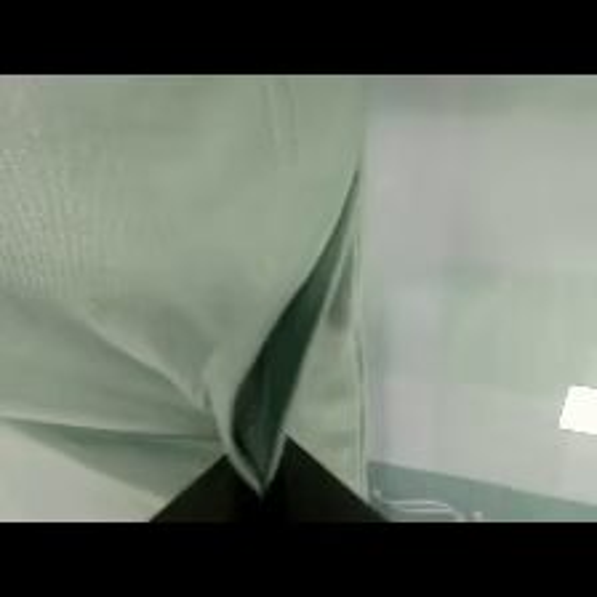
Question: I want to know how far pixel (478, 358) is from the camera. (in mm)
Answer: about 195 mm

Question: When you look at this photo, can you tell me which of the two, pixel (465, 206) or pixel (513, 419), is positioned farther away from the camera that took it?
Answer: pixel (513, 419)

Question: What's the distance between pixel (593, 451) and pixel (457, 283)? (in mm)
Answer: about 76 mm

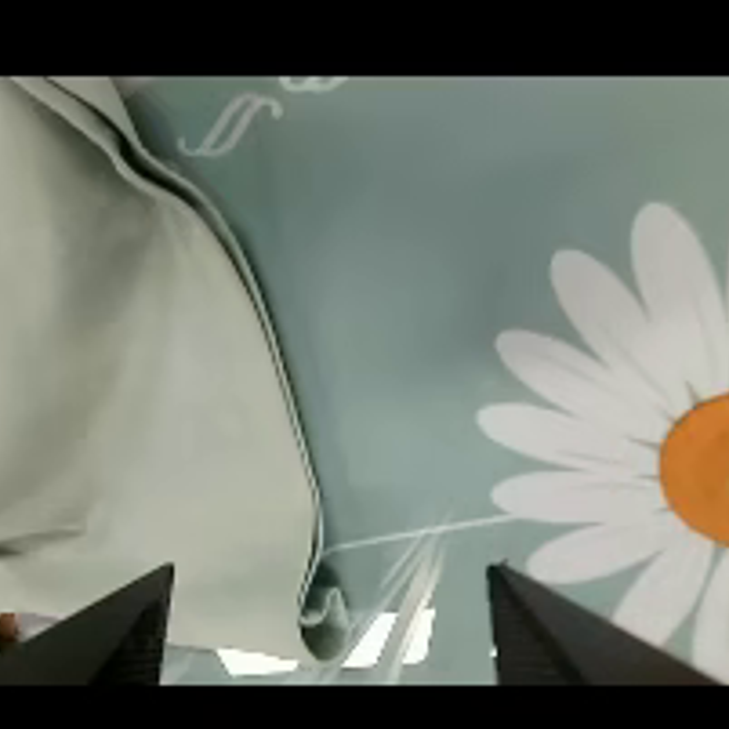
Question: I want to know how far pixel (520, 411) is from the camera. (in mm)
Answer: about 214 mm

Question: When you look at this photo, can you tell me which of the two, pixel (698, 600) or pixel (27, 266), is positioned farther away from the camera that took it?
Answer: pixel (27, 266)

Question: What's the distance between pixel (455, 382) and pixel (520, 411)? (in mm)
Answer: about 18 mm

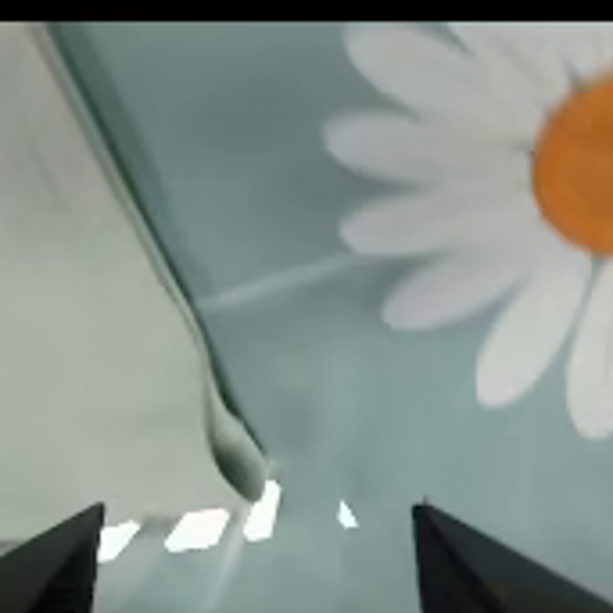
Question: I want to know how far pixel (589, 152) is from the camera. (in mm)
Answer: about 178 mm

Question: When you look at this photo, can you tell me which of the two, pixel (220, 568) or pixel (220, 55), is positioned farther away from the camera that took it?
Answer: pixel (220, 568)

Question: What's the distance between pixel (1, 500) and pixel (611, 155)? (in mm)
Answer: about 237 mm

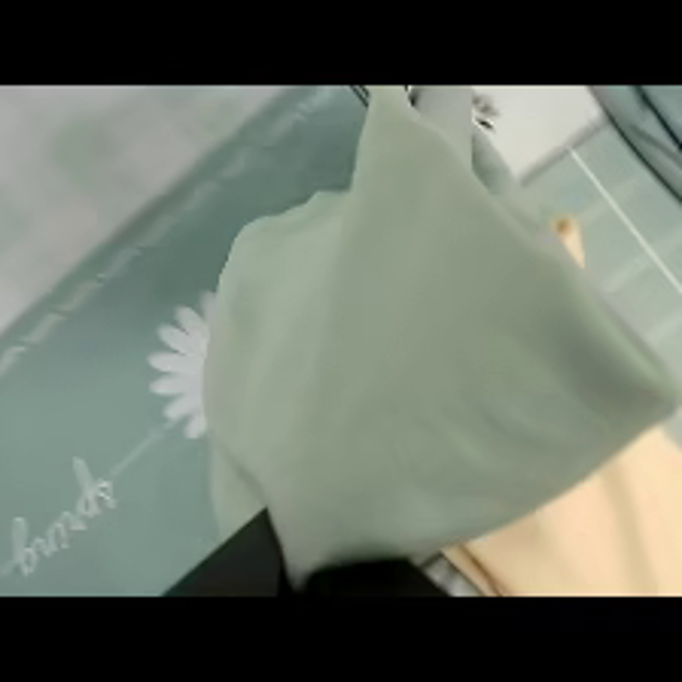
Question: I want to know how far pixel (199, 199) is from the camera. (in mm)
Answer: about 506 mm

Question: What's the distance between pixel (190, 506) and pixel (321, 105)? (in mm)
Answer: about 307 mm

